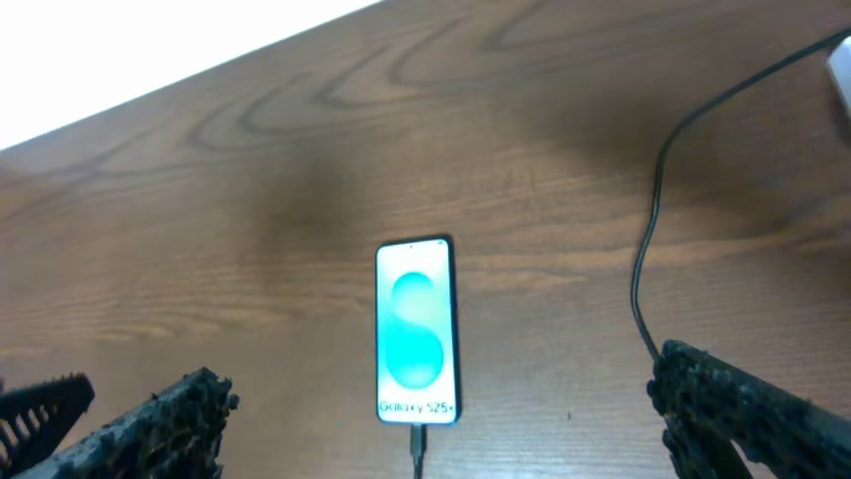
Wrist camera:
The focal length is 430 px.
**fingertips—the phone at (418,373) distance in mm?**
Approximately 288mm.

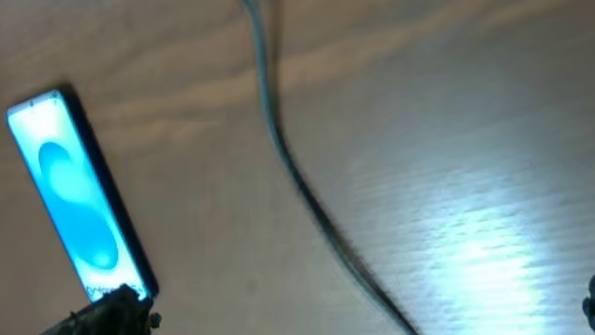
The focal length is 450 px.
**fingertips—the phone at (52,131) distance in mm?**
Approximately 286mm.

